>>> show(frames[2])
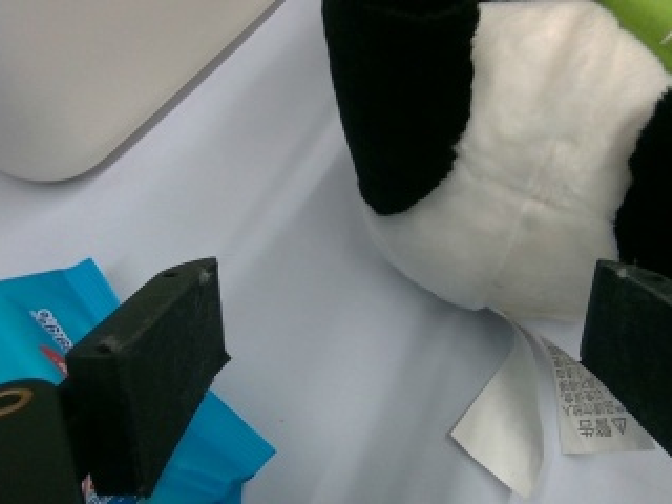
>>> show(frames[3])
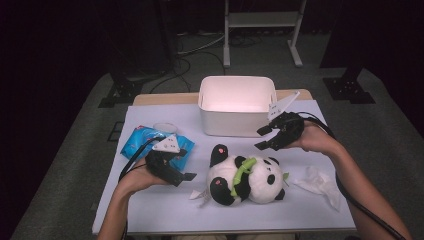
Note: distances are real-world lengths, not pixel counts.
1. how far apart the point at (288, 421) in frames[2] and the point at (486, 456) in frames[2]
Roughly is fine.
8 cm
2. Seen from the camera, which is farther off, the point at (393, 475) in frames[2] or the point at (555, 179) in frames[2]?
the point at (393, 475) in frames[2]
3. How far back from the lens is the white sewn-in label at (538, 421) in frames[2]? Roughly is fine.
18 cm
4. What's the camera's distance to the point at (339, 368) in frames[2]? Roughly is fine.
20 cm
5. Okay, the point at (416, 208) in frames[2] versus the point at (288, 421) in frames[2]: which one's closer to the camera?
the point at (416, 208) in frames[2]
